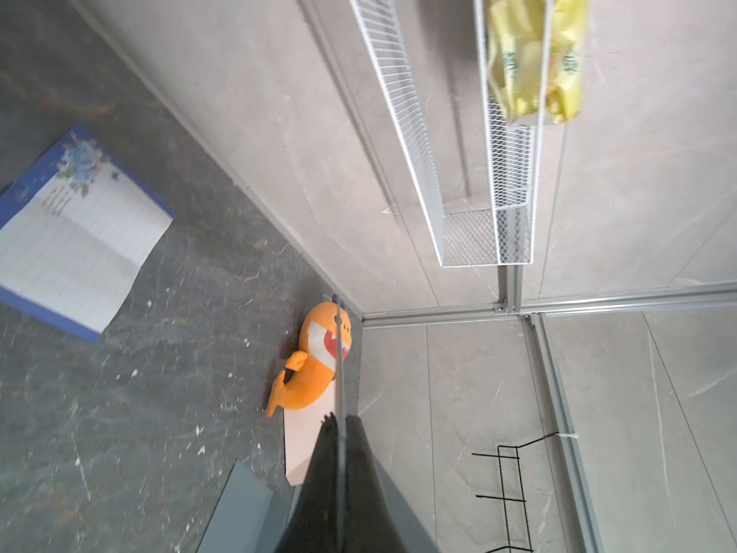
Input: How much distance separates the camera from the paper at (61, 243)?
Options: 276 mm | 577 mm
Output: 276 mm
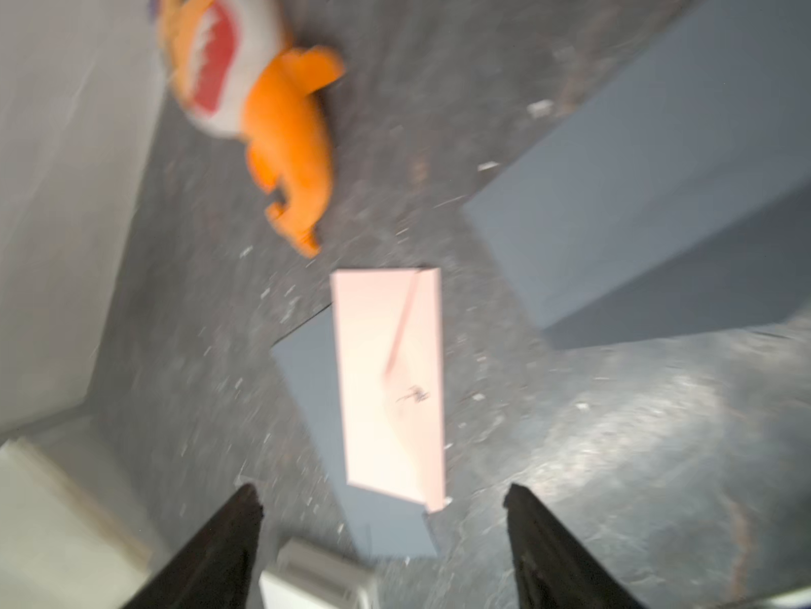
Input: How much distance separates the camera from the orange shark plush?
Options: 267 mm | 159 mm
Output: 267 mm
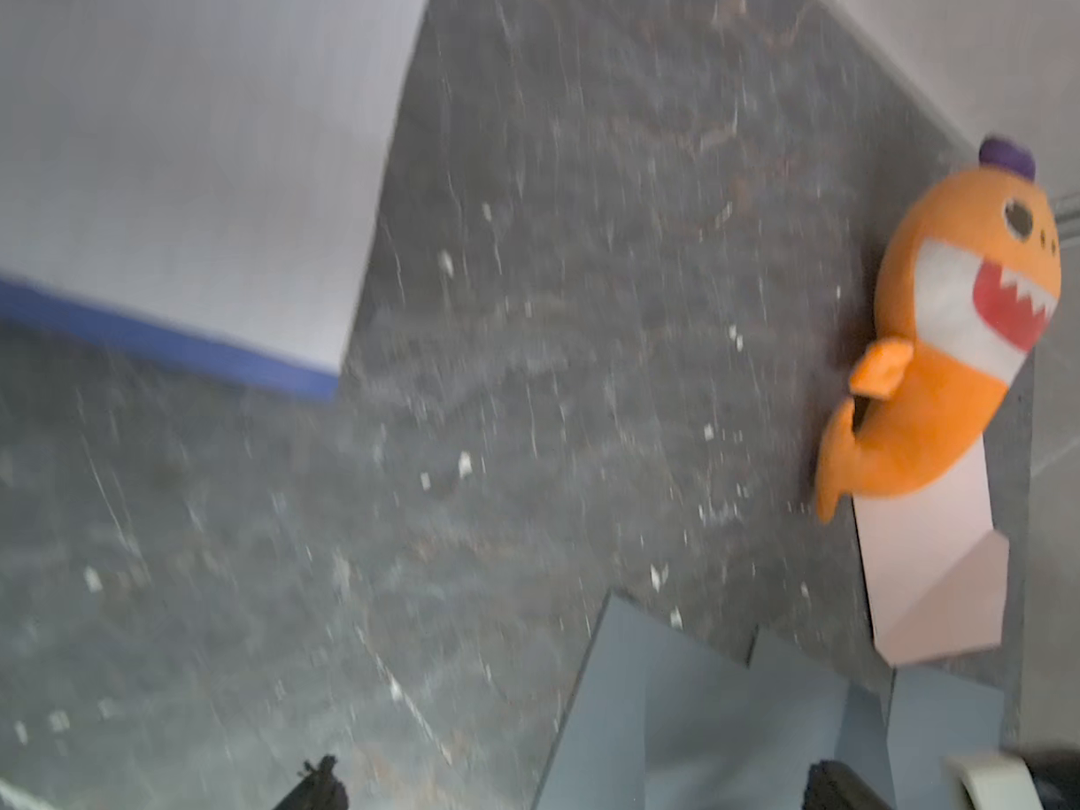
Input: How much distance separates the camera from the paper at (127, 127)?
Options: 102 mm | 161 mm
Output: 161 mm
